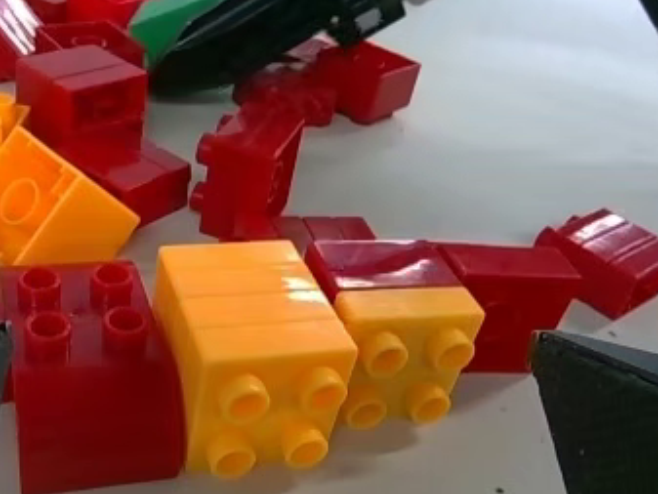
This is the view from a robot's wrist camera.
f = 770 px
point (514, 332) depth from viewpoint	19.4 centimetres
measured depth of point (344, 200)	25.5 centimetres
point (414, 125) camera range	31.7 centimetres
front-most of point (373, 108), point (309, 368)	Point (309, 368)
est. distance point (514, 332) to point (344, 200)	8.1 centimetres
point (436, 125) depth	32.1 centimetres
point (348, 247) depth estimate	17.8 centimetres
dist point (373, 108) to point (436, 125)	3.3 centimetres
